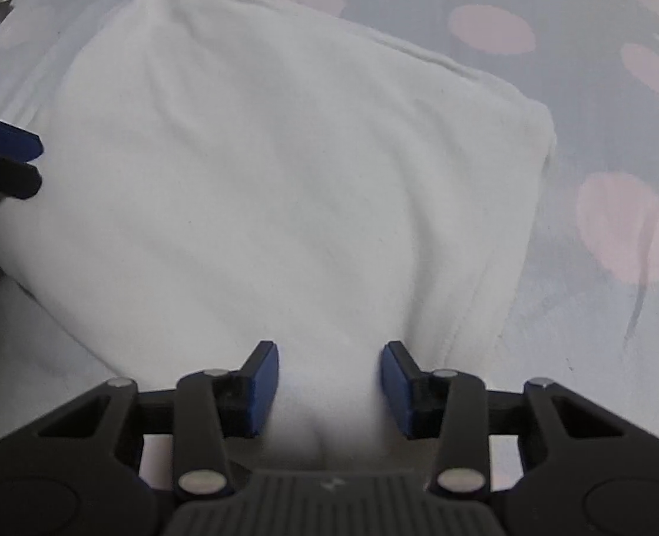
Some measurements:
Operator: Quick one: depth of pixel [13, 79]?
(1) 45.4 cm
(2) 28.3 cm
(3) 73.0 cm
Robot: (2) 28.3 cm
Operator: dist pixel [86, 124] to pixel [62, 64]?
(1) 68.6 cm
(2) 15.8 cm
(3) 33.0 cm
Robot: (2) 15.8 cm
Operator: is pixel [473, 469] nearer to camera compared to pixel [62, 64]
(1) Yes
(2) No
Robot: (1) Yes
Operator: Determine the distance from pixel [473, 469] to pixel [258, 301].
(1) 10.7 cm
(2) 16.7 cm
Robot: (1) 10.7 cm
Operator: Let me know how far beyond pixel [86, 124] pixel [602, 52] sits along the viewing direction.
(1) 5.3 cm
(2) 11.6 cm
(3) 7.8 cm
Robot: (3) 7.8 cm
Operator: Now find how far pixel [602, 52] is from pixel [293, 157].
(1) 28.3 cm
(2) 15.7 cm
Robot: (1) 28.3 cm
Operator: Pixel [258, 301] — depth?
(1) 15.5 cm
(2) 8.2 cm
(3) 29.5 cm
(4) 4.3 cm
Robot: (1) 15.5 cm
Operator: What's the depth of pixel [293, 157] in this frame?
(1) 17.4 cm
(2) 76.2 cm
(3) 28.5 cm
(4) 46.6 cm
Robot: (1) 17.4 cm
